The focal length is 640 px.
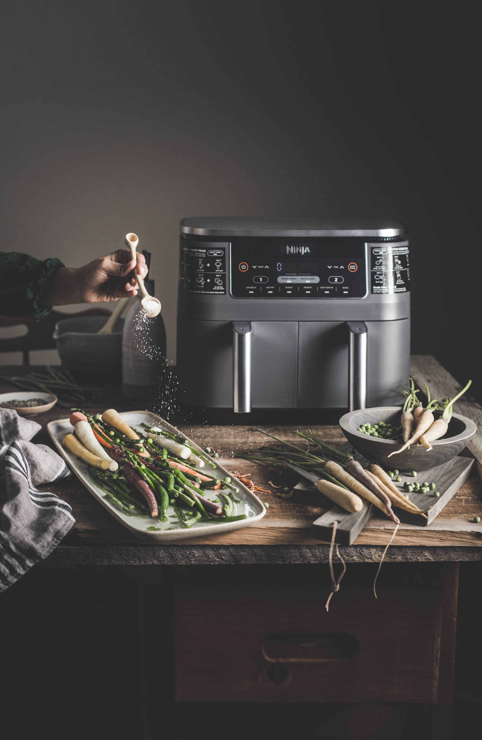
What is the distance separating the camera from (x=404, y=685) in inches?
43.3

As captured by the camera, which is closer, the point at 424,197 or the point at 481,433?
the point at 481,433

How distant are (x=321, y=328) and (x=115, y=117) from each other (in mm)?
2260

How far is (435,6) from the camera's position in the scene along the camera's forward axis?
2.88m

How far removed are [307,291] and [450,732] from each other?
0.90 metres

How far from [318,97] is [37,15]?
143 cm

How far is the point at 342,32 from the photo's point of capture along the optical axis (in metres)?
2.97

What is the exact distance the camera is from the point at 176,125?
10.4 ft

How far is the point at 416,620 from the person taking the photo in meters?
1.08

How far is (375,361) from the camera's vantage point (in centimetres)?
145

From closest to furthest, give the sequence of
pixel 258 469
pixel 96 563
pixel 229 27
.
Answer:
pixel 96 563, pixel 258 469, pixel 229 27

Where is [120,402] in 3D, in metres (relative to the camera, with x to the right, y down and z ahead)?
(-0.31, 0.08, 1.65)

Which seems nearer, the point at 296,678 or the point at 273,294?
the point at 296,678

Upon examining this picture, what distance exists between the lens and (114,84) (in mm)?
3148

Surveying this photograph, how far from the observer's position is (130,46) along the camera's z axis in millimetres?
3102

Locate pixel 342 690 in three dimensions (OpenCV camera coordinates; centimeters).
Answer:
(18, 56, 111)

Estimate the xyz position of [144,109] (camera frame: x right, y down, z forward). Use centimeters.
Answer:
(-48, -130, 317)

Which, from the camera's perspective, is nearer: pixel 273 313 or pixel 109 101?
pixel 273 313

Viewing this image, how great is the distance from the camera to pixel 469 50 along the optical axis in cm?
290

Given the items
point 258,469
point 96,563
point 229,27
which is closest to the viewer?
point 96,563

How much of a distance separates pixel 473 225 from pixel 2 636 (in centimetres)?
265

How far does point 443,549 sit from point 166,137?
8.89 feet

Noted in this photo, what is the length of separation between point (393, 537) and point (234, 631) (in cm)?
33
